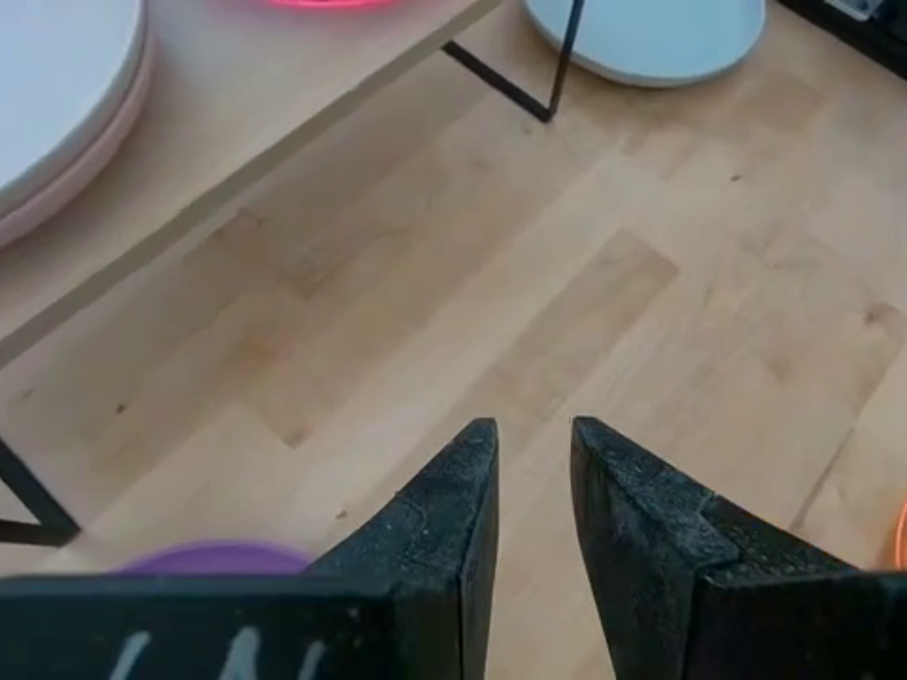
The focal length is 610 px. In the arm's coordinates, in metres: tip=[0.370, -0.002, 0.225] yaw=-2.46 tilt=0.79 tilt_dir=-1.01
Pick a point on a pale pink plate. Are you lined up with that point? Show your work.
Pale pink plate: pixel (50, 203)
Spot straight below the gripper: (452, 568)
Offset right in the image ≈ -0.140 m
Offset up in the image ≈ 0.092 m
Image right, in the arm's axes = (cos(yaw), sin(yaw)) = (cos(-2.46), sin(-2.46)) = (-0.777, -0.630)
Image up, in the arm's axes = (-sin(yaw), cos(yaw)) = (0.630, -0.777)
Move = offset right × image right + offset up × image up = -0.140 × (-0.777, -0.630) + 0.092 × (0.630, -0.777) = (0.167, 0.017) m
New position = tip + move = (0.370, -0.002) + (0.167, 0.017) = (0.537, 0.015) m
Distance to move = √(0.167² + 0.017²) = 0.168 m
Lined up (within 0.02 m)? 0.168 ≥ 0.02, so no
